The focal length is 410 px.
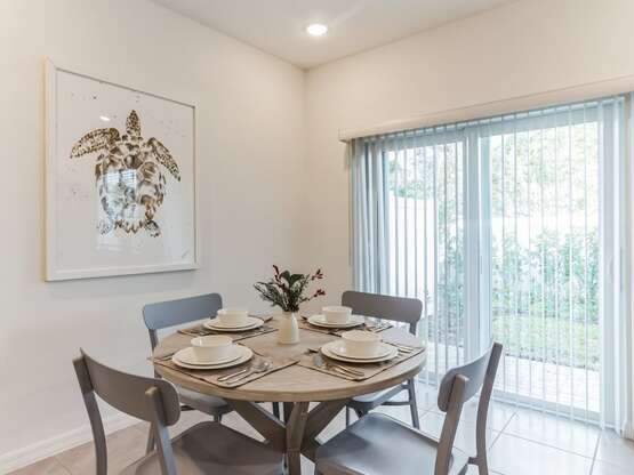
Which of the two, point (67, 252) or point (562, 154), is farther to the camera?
point (562, 154)

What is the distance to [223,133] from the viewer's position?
2.97 meters

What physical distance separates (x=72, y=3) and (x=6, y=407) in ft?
6.92

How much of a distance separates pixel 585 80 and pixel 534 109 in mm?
281

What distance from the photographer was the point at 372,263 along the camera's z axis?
10.8 ft

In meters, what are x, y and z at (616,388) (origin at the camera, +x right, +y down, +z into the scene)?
(1.69, 0.86, 2.42)

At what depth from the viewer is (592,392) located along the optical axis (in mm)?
2507

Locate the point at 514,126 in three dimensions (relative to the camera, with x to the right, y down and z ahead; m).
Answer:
(1.25, -0.71, 2.69)

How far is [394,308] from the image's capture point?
2.34 metres

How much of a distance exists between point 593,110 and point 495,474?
2050mm

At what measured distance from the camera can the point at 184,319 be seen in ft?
7.33

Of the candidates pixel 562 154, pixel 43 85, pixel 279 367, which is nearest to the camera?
pixel 279 367

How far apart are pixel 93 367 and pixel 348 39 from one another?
282 centimetres

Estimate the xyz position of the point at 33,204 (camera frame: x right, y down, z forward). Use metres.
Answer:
(-1.44, -0.16, 2.03)

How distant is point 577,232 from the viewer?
2.48m

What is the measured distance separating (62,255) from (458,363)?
2.57m

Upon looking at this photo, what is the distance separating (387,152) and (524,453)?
2123mm

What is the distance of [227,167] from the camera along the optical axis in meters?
3.01

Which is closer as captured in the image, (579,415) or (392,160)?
(579,415)

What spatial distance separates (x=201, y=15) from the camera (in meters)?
2.71

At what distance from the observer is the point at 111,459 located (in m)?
2.11

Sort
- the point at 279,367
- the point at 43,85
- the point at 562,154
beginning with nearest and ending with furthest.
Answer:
the point at 279,367 < the point at 43,85 < the point at 562,154
